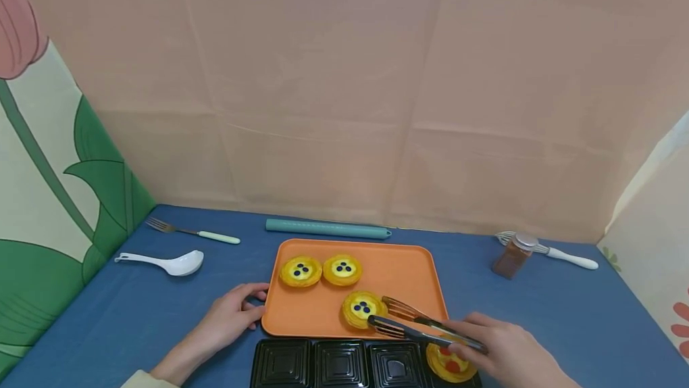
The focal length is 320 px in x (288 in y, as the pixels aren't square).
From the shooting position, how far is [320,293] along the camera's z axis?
1.859 feet

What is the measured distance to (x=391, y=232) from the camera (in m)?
0.70

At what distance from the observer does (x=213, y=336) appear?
400 millimetres

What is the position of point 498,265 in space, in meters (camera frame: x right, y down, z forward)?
(0.307, 0.158, 0.618)

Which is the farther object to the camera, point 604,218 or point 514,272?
point 604,218

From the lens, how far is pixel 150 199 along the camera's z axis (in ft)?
2.31

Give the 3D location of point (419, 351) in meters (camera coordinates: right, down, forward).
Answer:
(0.115, 0.271, 0.477)

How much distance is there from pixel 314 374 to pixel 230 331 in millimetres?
139

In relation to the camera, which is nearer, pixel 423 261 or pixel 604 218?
pixel 423 261

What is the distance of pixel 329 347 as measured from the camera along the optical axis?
1.567 ft

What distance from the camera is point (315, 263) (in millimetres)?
578

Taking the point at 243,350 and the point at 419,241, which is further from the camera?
the point at 419,241

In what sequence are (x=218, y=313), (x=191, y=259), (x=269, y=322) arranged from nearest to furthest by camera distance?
(x=218, y=313) → (x=269, y=322) → (x=191, y=259)

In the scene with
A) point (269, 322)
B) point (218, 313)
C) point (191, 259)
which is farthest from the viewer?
point (191, 259)

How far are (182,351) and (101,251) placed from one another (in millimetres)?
325

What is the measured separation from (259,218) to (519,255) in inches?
21.28

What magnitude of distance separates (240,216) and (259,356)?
33.9 cm

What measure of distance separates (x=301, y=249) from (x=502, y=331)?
378 mm

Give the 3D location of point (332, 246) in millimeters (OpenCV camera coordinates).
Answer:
(-23, 116, 638)

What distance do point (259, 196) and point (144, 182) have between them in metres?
0.23

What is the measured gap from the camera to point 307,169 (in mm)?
630

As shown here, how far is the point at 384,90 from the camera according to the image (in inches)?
20.03

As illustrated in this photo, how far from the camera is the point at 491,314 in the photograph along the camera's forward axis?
562 millimetres
